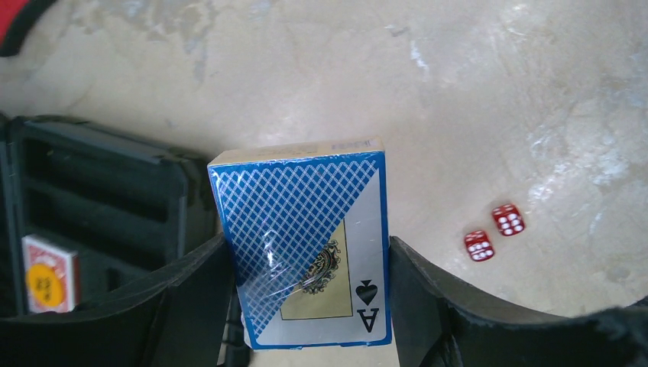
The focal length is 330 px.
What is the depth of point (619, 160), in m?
0.216
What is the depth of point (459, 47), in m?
0.229
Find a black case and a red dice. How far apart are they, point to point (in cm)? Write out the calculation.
Black case: pixel (106, 191), depth: about 32.1 cm
Red dice: pixel (507, 215), depth: about 22.9 cm
Difference across the image: about 34.3 cm
Depth difference = 32.1 - 22.9 = 9.2 cm
Straight-line distance = sqrt(difference across the image^2 + depth difference^2) = sqrt(34.3^2 + 9.2^2) = 35.5 cm
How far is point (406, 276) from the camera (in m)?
0.102
